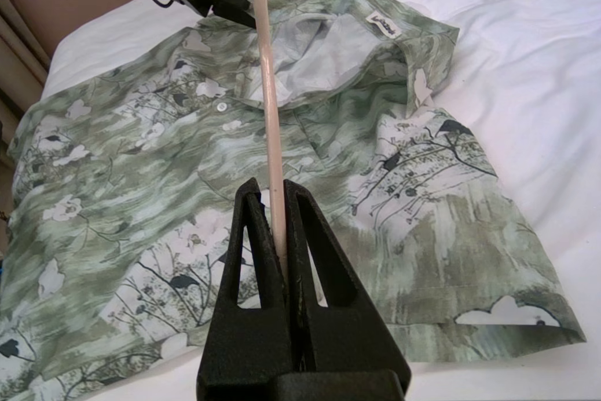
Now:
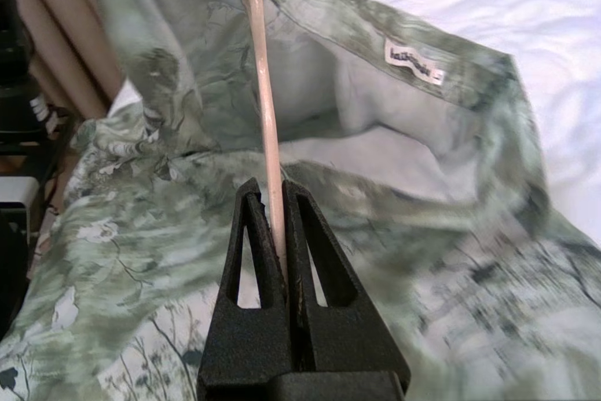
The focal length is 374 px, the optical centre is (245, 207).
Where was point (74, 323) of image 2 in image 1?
[64, 285]
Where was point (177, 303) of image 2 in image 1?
[156, 243]
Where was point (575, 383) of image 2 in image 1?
[455, 206]
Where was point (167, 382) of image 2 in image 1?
[162, 304]
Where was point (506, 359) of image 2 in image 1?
[413, 206]
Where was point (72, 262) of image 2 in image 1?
[45, 241]
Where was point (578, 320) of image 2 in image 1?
[453, 170]
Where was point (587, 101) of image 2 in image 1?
hidden
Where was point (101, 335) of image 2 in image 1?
[92, 287]
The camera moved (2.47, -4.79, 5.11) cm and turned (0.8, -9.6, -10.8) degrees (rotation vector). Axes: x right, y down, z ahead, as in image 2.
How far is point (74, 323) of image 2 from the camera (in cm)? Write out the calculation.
Match in image 1: (64, 285)
Lens distortion: small
Corrected for the turn = (64, 285) rotated by (-0.8, 9.6, 10.8) degrees = (125, 258)
Shift in y = 258 - 323 = -65 px
Pixels from centre = 258 - 207 = 51 px
Depth = (focal length * move down - pixels from centre * move ahead) / shift = (374 * (-4.79) - 51 * 5.11) / (-65) = (-1791.46 - 260.61) / (-65) = -2052.07 / (-65) = 31.6 cm
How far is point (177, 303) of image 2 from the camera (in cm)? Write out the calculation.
Match in image 1: (156, 243)
Lens distortion: small
Corrected for the turn = (156, 243) rotated by (-0.8, 9.6, 10.8) degrees = (214, 236)
Shift in y = 236 - 303 = -67 px
Pixels from centre = 236 - 207 = 29 px
Depth = (focal length * move down - pixels from centre * move ahead) / shift = (374 * (-4.79) - 29 * 5.11) / (-67) = (-1791.46 - 148.19) / (-67) = -1939.65 / (-67) = 29.0 cm
